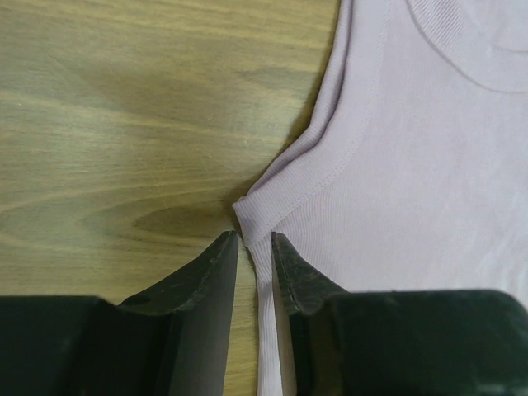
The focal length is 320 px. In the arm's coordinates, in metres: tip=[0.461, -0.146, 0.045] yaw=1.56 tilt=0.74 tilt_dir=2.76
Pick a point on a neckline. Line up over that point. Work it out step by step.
Neckline: pixel (497, 68)
Going straight down, the gripper lands at: (241, 225)
Error right in the image ≈ 0.167 m
Error up in the image ≈ 0.087 m
Image right, in the arm's axes = (cos(yaw), sin(yaw)) = (cos(1.56), sin(1.56)) = (0.011, 1.000)
Image up, in the arm's axes = (-sin(yaw), cos(yaw)) = (-1.000, 0.011)
Move = error right × image right + error up × image up = 0.167 × (0.011, 1.000) + 0.087 × (-1.000, 0.011) = (-0.085, 0.168) m
Goal = tip + move = (0.461, -0.146) + (-0.085, 0.168) = (0.376, 0.022) m
Length of the move = √((-0.085)² + 0.168²) = 0.188 m
Lined up before moving (within 0.02 m)? 0.188 ≥ 0.02, so no
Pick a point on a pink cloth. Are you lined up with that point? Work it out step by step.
Pink cloth: pixel (400, 191)
Going straight down, the gripper lands at: (241, 225)
Error right in the image ≈ 0.104 m
Error up in the image ≈ 0.011 m
Image right, in the arm's axes = (cos(yaw), sin(yaw)) = (cos(1.56), sin(1.56)) = (0.011, 1.000)
Image up, in the arm's axes = (-sin(yaw), cos(yaw)) = (-1.000, 0.011)
Move = error right × image right + error up × image up = 0.104 × (0.011, 1.000) + 0.011 × (-1.000, 0.011) = (-0.010, 0.104) m
Goal = tip + move = (0.461, -0.146) + (-0.010, 0.104) = (0.451, -0.042) m
Length of the move = √((-0.010)² + 0.104²) = 0.104 m
Lined up (within 0.02 m)? 0.104 ≥ 0.02, so no
